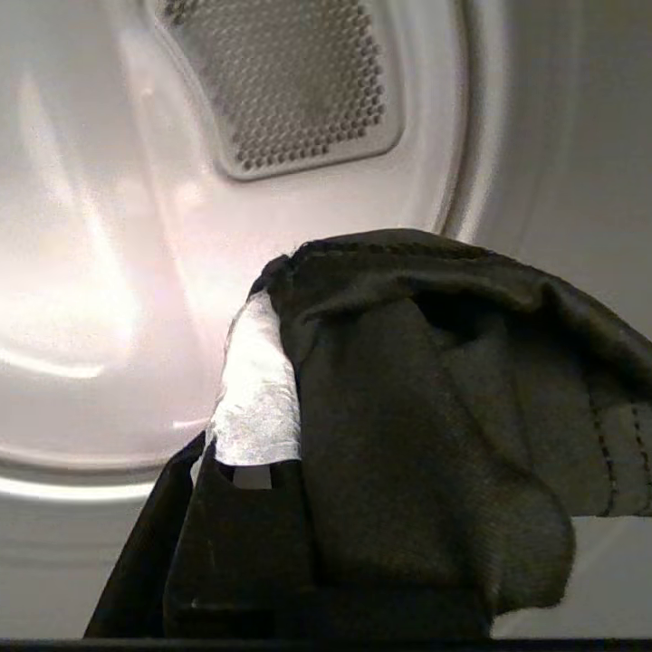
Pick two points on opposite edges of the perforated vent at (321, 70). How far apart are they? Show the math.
Actual size ≈ 17.2 cm
Endpoints: (200, 90), (397, 59)
Size in the image = √((397 - 200)² + (90 - 59)²) = 199 px
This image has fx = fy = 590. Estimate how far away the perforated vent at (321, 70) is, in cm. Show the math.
Distance = focal length × actual size / size in the image = 590 × 17.2 / 199 = 51.0 cm
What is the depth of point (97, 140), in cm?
51.0
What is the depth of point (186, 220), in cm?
54.2
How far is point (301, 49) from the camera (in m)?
0.492
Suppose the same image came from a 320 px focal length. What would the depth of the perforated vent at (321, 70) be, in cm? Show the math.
Distance = focal length × actual size / size in the image = 320 × 17.2 / 199 = 27.7 cm
